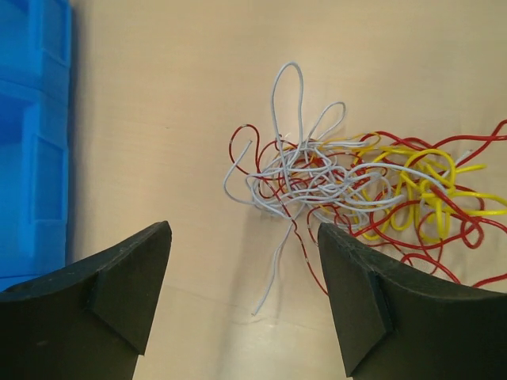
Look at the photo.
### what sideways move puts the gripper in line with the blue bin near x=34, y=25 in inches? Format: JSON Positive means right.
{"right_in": -7.5}

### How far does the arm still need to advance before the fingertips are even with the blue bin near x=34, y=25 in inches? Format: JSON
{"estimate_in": 8.2}

